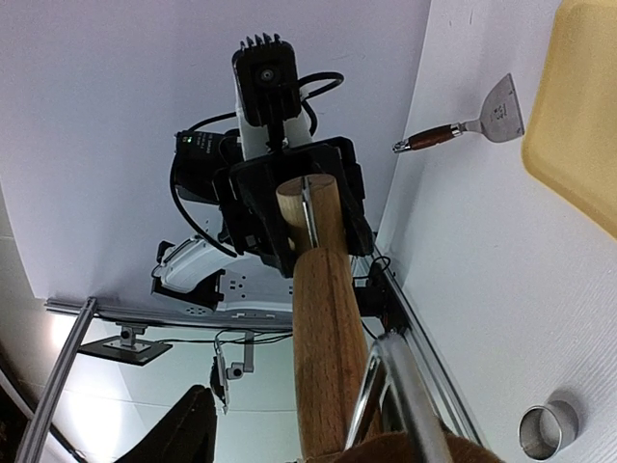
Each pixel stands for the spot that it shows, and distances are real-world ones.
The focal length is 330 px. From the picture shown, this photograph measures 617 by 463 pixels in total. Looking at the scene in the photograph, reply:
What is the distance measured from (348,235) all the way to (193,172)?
0.563ft

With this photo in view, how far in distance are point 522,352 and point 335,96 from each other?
1.809ft

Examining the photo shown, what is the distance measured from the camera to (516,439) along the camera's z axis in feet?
0.932

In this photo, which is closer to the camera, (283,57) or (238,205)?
(283,57)

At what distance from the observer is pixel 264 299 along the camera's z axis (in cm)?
56.2

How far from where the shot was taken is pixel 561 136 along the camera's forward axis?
269mm

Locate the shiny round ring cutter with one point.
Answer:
(549, 428)

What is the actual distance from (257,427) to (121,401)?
33.56 inches

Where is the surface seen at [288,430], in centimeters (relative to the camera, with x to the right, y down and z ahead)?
(-7.7, 120.7, 177.8)

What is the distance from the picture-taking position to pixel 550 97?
277 mm

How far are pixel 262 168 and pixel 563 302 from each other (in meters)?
0.320

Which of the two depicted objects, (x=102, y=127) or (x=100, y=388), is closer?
(x=102, y=127)

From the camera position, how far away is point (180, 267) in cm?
44.2

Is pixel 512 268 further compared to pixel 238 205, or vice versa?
pixel 512 268

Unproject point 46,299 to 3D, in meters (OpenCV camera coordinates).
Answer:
(-0.783, 0.207, 0.802)

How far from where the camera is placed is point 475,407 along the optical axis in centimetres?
37.0

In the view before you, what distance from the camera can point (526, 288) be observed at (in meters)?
0.319

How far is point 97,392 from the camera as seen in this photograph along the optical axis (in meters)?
1.599

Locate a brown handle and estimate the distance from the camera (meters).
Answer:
(432, 137), 0.458 meters
